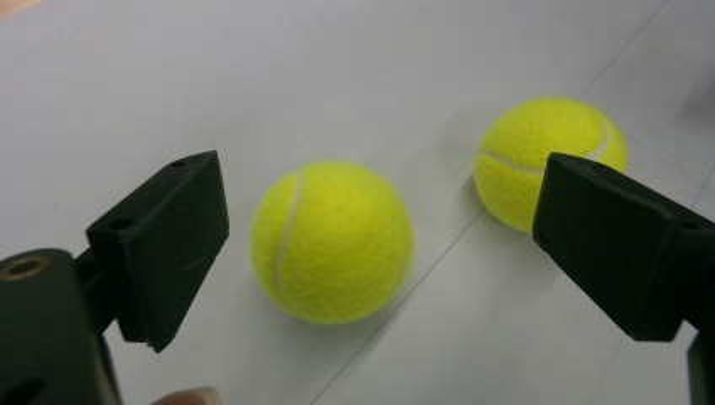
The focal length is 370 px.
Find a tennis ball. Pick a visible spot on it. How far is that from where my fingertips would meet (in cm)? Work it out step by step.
Where the fingertips would meet: at (373, 186), depth ≈ 10.8 cm
Tennis ball: at (331, 232), depth ≈ 12.3 cm
Ahead = object depth - fingertip depth = 12.3 - 10.8 = 1.5 cm
Right of the fingertips ≈ -1.3 cm
Down from the fingertips ≈ 1.4 cm
Distance = √(ahead² + right² + down²) = √(1.5² + (-1.3)² + 1.4²) = 2.4 cm
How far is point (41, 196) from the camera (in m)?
0.18
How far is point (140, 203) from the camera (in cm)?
7.1
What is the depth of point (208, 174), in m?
0.09
